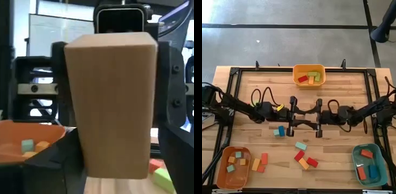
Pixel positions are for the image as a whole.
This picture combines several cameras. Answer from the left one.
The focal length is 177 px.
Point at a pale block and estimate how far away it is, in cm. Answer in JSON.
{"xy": [113, 102], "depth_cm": 7.0}
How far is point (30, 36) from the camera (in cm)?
272.8
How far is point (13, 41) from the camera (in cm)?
49.3
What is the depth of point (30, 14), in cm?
267.1
